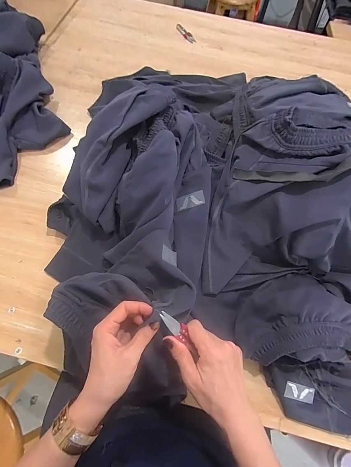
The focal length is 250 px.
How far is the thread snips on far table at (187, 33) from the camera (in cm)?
87.0
